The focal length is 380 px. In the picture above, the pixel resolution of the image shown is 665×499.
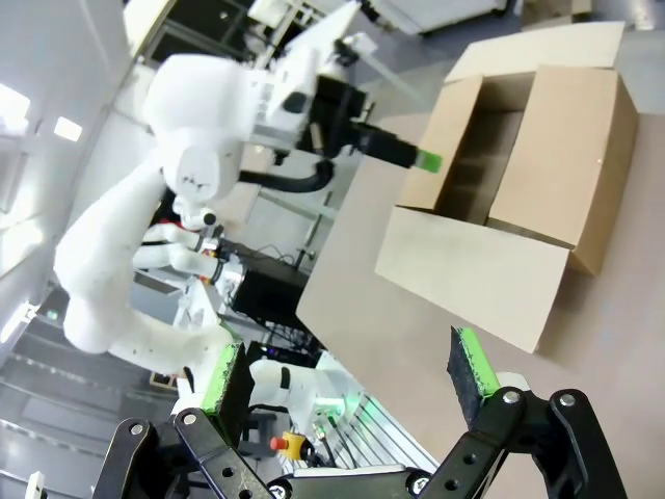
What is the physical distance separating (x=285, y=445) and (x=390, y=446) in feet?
1.275

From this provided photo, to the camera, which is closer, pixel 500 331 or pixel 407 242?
pixel 500 331

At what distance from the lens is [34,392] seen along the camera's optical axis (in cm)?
307.2

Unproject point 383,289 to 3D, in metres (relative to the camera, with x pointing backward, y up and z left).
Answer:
(-0.763, -0.065, -0.103)

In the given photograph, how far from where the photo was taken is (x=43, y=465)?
2.416m

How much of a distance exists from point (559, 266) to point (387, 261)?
30.8cm

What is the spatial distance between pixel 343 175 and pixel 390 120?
86.13 inches

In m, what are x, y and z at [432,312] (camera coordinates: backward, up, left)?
(-0.632, -0.095, -0.172)

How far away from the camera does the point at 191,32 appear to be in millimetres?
5628

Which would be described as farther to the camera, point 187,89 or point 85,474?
point 85,474

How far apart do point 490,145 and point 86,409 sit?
4583 mm

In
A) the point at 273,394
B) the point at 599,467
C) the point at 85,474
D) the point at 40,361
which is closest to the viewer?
the point at 599,467

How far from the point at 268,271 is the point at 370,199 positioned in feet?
4.101

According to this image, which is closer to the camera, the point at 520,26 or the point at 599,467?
the point at 599,467

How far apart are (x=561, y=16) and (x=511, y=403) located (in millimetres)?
2142

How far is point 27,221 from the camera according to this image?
3.402m

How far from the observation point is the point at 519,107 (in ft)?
1.905

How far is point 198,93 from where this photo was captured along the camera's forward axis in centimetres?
34.7

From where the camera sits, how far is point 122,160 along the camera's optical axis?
5.812 meters

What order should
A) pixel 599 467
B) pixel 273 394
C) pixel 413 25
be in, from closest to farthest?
pixel 599 467 < pixel 273 394 < pixel 413 25

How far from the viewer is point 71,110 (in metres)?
3.614

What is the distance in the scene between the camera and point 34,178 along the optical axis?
128.21 inches

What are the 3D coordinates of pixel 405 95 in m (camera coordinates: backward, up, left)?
(-2.518, 1.172, -0.523)
